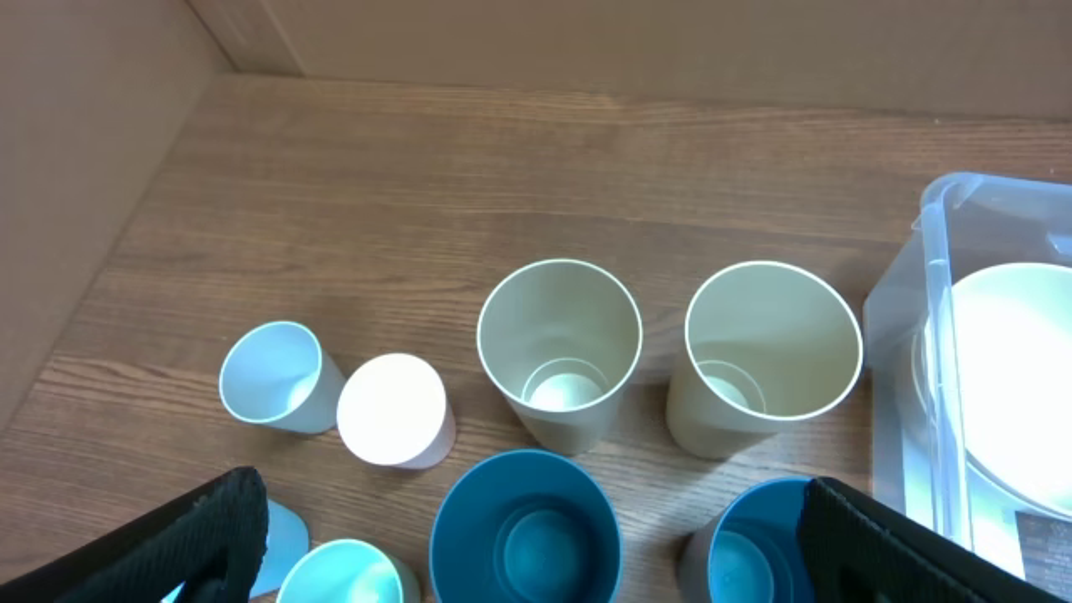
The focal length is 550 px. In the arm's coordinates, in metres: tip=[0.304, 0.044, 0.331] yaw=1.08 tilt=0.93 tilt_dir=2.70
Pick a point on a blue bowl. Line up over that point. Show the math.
Blue bowl: at (526, 535)
Where the gripper would land: (567, 560)
Error right in the image ≈ -0.029 m
Error up in the image ≈ 0.016 m
Image right, in the arm's axes = (cos(yaw), sin(yaw)) = (cos(1.08), sin(1.08)) = (0.471, 0.882)
Image up, in the arm's axes = (-sin(yaw), cos(yaw)) = (-0.882, 0.471)
Move = error right × image right + error up × image up = -0.029 × (0.471, 0.882) + 0.016 × (-0.882, 0.471) = (-0.028, -0.018) m
Target = tip + move = (0.304, 0.044) + (-0.028, -0.018) = (0.276, 0.026) m
Length of the move = √((-0.028)² + (-0.018)²) = 0.033 m
Already lined up (within 0.02 m)? 0.033 ≥ 0.02, so no
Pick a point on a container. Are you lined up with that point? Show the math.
Container: at (995, 220)
Where the gripper would land: (567, 560)
Error right in the image ≈ 0.296 m
Error up in the image ≈ 0.204 m
Image right, in the arm's axes = (cos(yaw), sin(yaw)) = (cos(1.08), sin(1.08)) = (0.471, 0.882)
Image up, in the arm's axes = (-sin(yaw), cos(yaw)) = (-0.882, 0.471)
Move = error right × image right + error up × image up = 0.296 × (0.471, 0.882) + 0.204 × (-0.882, 0.471) = (-0.041, 0.357) m
Target = tip + move = (0.304, 0.044) + (-0.041, 0.357) = (0.263, 0.401) m
Length of the move = √((-0.041)² + 0.357²) = 0.359 m
Lined up (within 0.02 m)? 0.359 ≥ 0.02, so no
